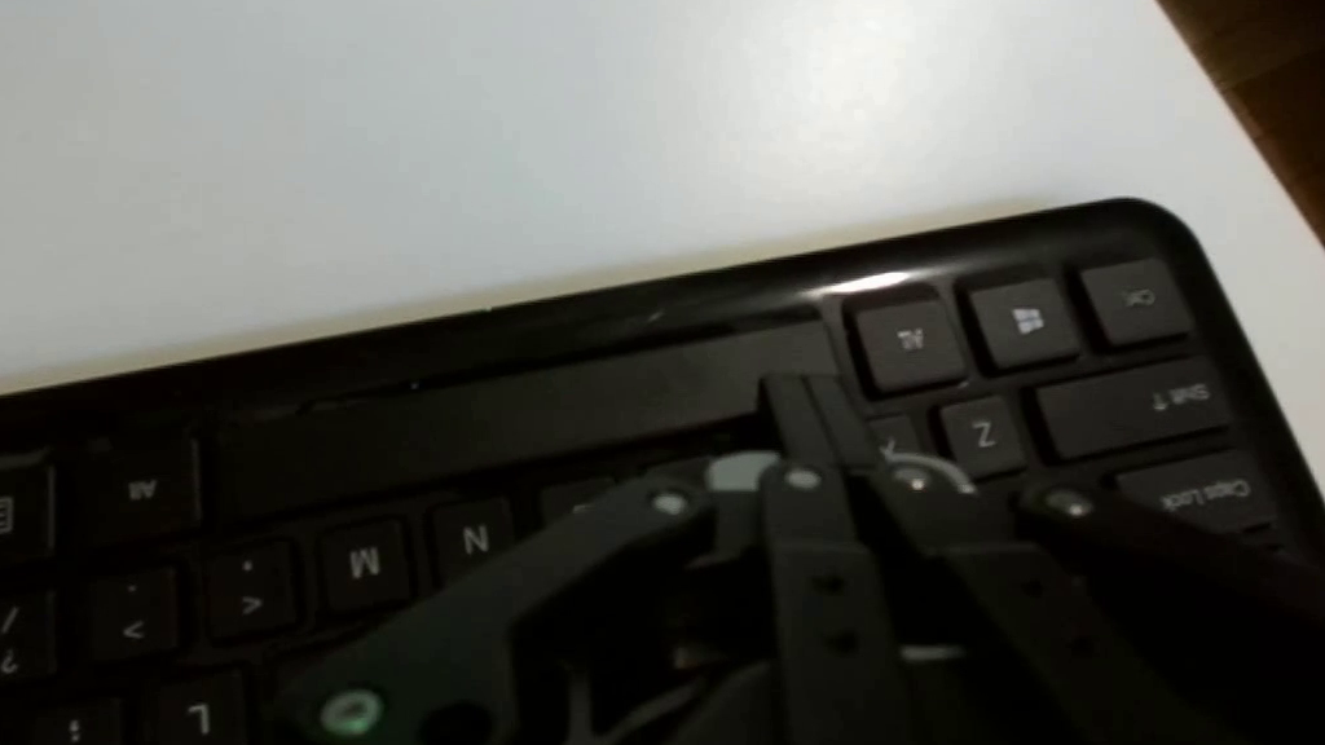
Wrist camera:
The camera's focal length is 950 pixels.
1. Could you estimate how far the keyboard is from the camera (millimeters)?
Roughly 160 mm
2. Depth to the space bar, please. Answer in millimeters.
Roughly 168 mm
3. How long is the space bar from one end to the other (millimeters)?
Roughly 112 mm
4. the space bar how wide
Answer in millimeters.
Roughly 16 mm
